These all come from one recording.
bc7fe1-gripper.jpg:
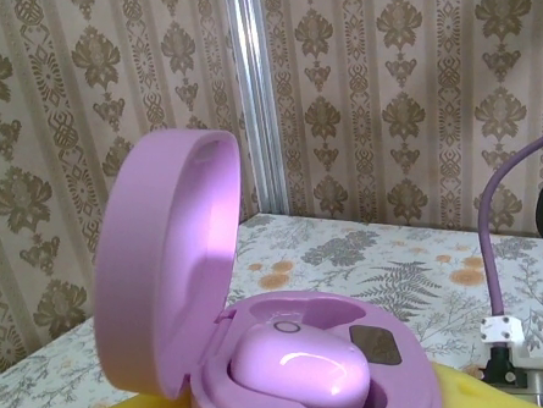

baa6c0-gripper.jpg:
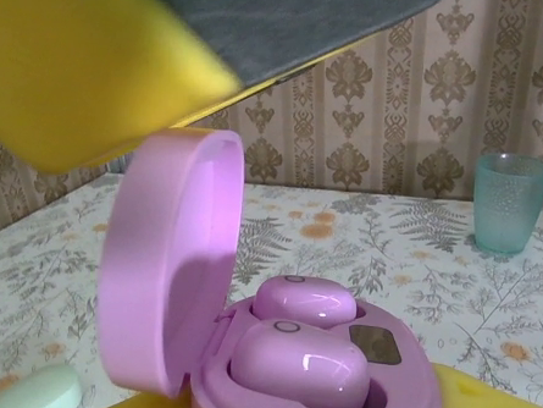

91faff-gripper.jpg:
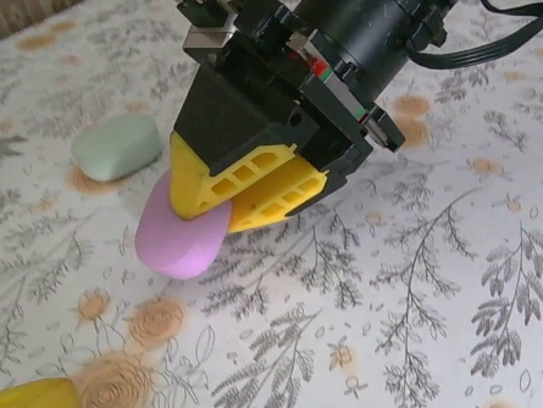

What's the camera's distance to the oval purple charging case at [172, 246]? roughly 0.229 metres
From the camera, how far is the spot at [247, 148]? roughly 0.202 metres
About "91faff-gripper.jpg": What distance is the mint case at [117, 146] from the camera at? roughly 0.330 metres
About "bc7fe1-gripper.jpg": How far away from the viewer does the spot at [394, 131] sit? roughly 0.736 metres
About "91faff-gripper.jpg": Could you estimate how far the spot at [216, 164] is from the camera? roughly 0.206 metres
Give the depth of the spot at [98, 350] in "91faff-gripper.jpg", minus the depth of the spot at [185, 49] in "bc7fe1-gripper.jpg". -0.487 metres
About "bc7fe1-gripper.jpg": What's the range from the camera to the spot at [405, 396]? roughly 0.073 metres
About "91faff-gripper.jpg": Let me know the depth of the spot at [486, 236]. roughly 0.271 metres
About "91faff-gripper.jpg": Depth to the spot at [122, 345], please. roughly 0.241 metres
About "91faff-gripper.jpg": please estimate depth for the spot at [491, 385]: roughly 0.205 metres
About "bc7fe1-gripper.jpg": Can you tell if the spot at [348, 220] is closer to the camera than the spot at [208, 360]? no
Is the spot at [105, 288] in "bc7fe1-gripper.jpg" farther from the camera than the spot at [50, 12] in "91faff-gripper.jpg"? no
